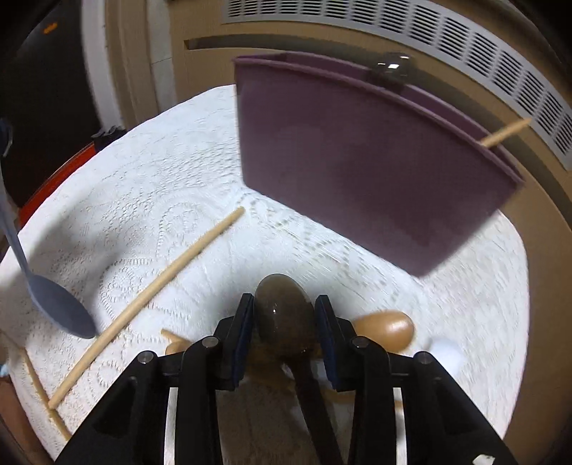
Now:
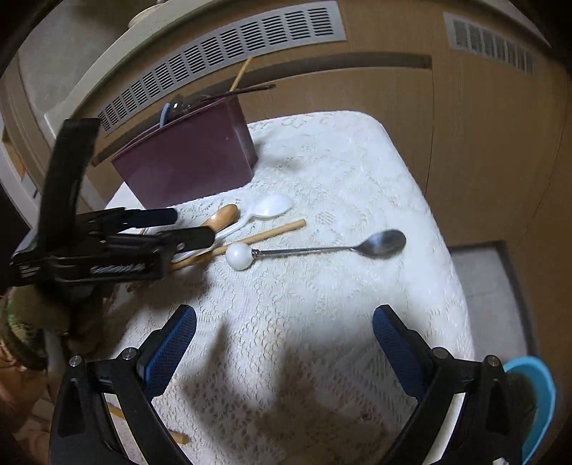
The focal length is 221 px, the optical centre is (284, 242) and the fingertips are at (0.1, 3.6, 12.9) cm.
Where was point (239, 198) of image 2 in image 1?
[415, 308]
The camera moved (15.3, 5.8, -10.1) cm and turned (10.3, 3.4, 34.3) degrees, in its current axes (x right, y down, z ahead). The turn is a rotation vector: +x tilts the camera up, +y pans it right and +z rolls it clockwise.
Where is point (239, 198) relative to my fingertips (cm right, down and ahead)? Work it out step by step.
Same point in image 1: (415, 308)
Lens distortion: too large to triangulate
Estimated depth ≈ 23.4 cm
Right of the camera ≈ -4.9 cm
Down from the camera ≈ -4.9 cm
From the fingertips = (right, down, depth) - fingertips = (-4.9, -4.9, 23.4) - (0.1, 3.6, 12.9) = (-5.0, -8.5, 10.5) cm
Between the fingers? no
